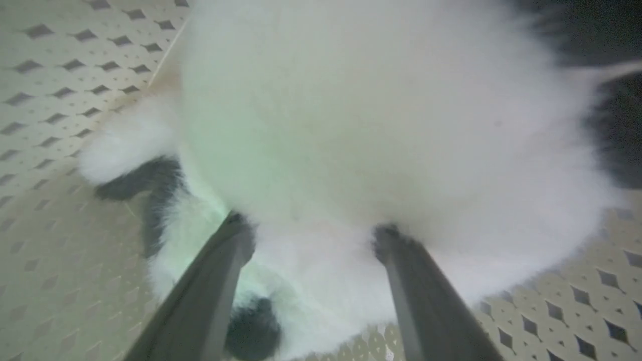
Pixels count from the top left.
Q: distance between point (41, 231) and point (82, 312)? (Unit: inches) Roughly is fine. Answer in a sentence.
=> It comes to 2 inches.
camera to point (77, 174) distance pls
(Unit: inches) Roughly is fine. Tell me briefly.
=> Estimated at 5 inches.
Estimate the distance between the camera and point (135, 94). (Unit: inches) Roughly is fine. Tell me briefly.
=> About 5 inches from the camera.
